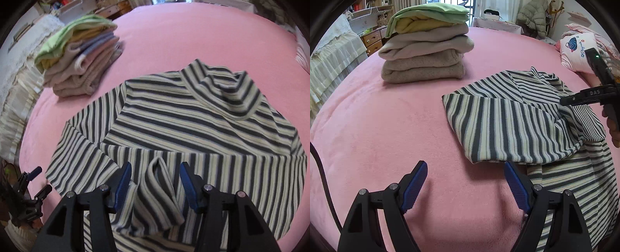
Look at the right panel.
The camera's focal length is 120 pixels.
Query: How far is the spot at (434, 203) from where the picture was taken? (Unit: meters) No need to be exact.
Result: Its depth is about 0.12 m.
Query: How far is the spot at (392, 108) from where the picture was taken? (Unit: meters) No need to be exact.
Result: Its depth is about 0.20 m.
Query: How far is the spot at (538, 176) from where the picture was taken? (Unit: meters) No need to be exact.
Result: Its depth is about 0.13 m.
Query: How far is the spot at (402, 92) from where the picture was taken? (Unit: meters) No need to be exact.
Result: Its depth is about 0.23 m.
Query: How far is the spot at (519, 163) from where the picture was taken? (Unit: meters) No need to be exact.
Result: Its depth is about 0.13 m.
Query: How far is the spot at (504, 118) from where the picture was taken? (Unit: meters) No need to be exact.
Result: Its depth is about 0.18 m.
